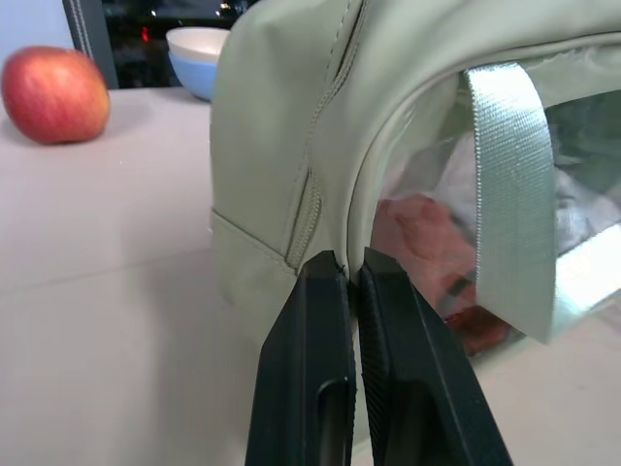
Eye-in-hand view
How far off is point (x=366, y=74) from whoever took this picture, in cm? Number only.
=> 9.0
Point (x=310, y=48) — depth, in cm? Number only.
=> 11.3
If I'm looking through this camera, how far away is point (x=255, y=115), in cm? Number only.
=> 13.2
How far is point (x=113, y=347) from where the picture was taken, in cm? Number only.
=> 18.7
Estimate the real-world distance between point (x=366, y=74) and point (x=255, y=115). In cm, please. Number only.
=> 5.2
